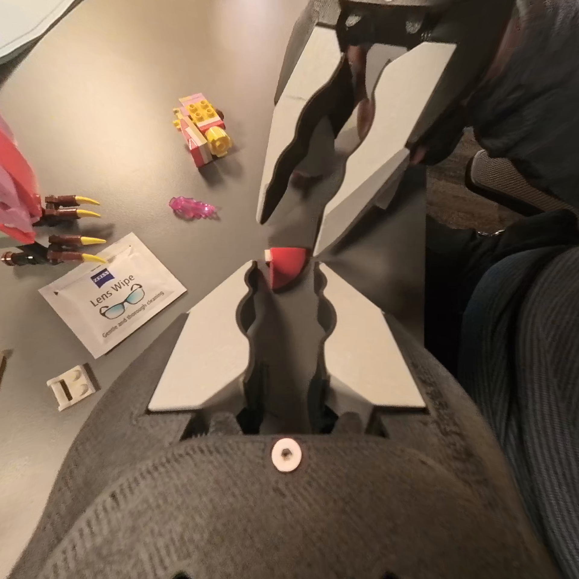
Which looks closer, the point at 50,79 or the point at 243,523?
the point at 243,523

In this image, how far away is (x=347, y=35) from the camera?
0.122 meters

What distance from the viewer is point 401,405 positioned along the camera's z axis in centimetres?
6.4

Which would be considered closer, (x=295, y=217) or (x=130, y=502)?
(x=130, y=502)

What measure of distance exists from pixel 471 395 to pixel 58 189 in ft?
1.051

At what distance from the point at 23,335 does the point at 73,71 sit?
0.622ft

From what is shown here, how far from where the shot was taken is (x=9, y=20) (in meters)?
0.179

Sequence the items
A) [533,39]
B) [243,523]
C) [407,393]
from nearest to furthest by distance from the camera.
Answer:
[243,523] < [407,393] < [533,39]

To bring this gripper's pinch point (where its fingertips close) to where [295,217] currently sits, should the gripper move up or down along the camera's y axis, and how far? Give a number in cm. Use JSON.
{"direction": "up", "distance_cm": 3.5}

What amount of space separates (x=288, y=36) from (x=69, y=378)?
314 mm

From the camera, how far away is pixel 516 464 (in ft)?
0.518

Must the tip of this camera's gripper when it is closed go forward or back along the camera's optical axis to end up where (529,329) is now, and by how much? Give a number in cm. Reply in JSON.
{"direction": "forward", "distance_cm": 1.9}

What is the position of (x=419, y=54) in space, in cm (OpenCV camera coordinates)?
(5.5, -10.0, 10.3)

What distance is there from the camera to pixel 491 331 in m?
0.196

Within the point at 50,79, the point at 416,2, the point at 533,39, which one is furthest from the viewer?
the point at 50,79

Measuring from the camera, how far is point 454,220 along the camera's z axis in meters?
1.037

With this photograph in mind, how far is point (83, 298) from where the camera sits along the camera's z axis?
13.2cm

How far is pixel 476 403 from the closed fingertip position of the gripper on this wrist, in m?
0.178

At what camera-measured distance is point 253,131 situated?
0.609 ft

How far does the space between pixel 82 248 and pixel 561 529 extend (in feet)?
1.020

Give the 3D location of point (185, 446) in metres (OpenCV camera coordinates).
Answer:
(-0.022, 0.033, 0.051)

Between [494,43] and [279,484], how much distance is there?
16.1 centimetres

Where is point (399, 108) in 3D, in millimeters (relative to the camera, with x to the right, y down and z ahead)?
(48, -80, 107)

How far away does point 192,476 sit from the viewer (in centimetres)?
4.7

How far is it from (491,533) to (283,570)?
35mm

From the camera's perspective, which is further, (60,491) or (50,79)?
(50,79)

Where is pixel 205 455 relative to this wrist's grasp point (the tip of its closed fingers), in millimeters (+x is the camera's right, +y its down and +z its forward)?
(-17, 49, -102)
